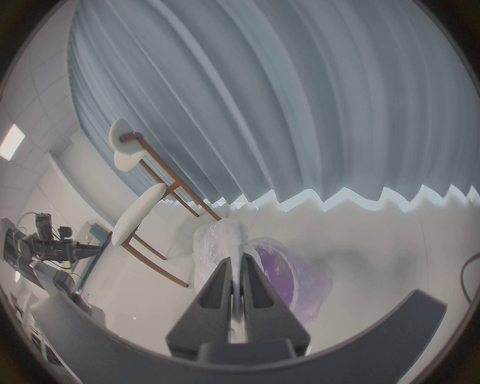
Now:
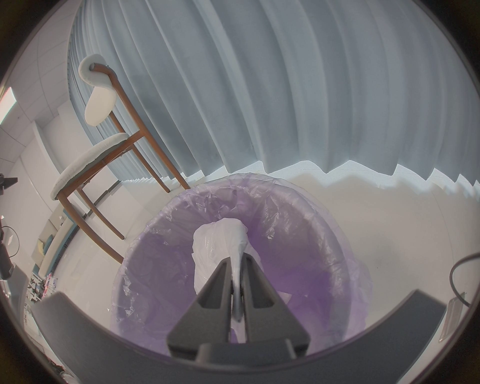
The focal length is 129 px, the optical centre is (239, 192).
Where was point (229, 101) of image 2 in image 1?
[243, 150]
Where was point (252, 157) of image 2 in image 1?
[267, 188]
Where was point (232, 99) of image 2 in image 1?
[245, 148]
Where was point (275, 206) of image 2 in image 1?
[280, 257]
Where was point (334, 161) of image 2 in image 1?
[329, 192]
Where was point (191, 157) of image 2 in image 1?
[214, 187]
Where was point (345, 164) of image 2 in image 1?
[340, 191]
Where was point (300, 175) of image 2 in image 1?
[305, 201]
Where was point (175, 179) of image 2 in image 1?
[199, 206]
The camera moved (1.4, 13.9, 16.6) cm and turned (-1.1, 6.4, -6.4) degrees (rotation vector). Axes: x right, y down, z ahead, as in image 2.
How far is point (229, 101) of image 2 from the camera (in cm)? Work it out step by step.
Same point in image 1: (243, 150)
Lens distortion: too large to triangulate
Depth by eye ≈ 43.8 cm
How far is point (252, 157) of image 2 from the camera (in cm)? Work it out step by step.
Same point in image 1: (267, 188)
Lens distortion: small
With the camera's turn undone = (267, 188) rotated by (1.1, -6.4, 6.4) degrees = (253, 188)
Disparity in y = 188 − 157 = 31 px
Pixels from centre = 188 − 192 = -4 px
Depth = (focal length × move down − pixels from centre × move ahead) / disparity = (129 × 13.9 − (-4) × 16.6) / 31 = (1793.1 − (-66.4)) / 31 = 1859.5 / 31 = 60.0 cm
